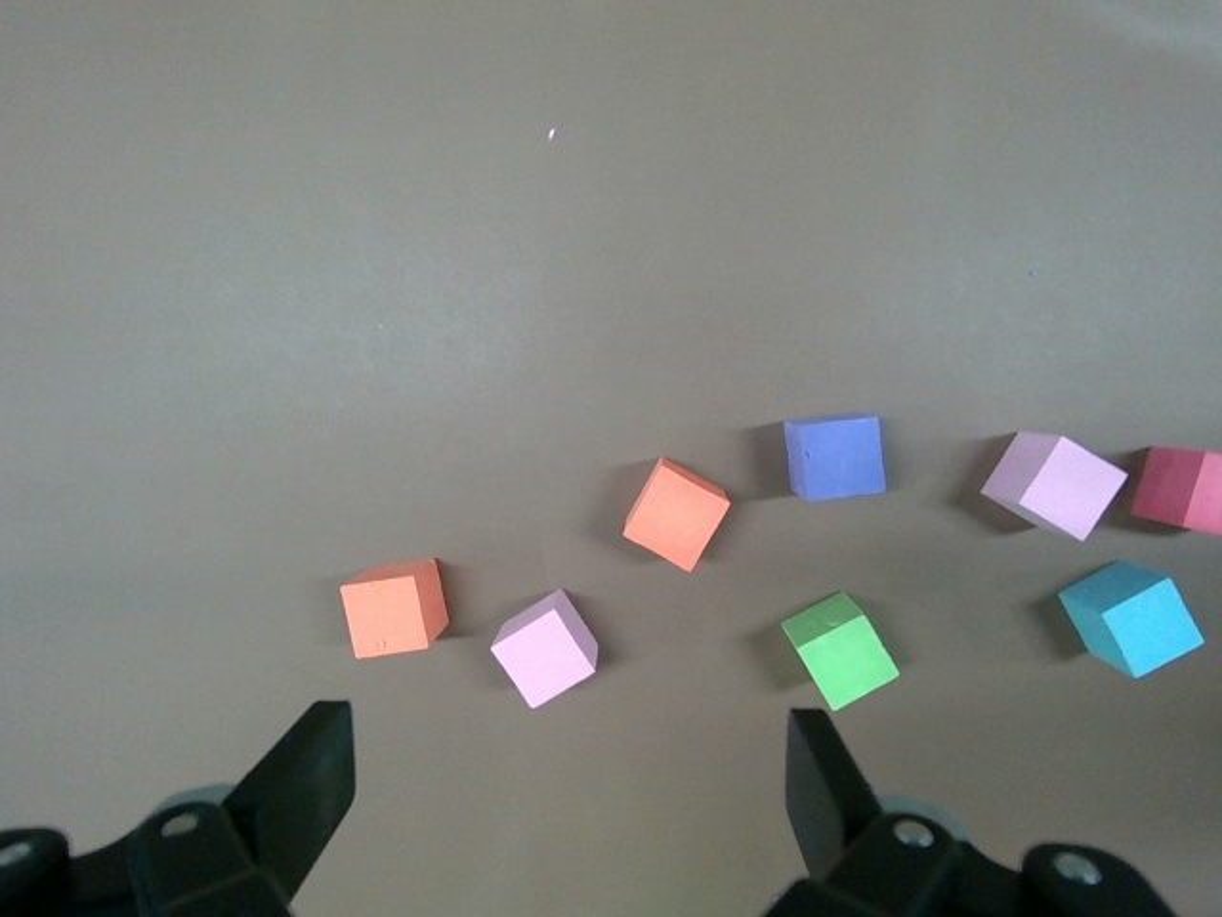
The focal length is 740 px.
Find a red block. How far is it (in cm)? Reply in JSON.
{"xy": [1184, 490], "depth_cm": 56.4}
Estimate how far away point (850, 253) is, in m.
0.596
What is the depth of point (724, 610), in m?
0.633
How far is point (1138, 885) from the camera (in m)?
0.094
